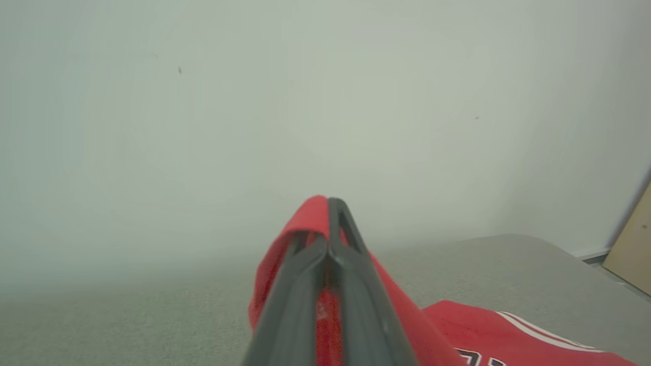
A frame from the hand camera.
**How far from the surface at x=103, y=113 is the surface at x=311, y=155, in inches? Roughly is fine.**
Around 12 in.

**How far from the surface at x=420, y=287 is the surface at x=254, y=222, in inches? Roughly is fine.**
Around 12 in.

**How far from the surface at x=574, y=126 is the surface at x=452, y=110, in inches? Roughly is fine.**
Around 16 in.

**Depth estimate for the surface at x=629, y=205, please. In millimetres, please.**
Around 1078 mm.

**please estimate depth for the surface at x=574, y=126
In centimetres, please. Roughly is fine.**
Around 79 cm.

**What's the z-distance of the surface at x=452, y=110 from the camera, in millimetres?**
Around 623 mm.

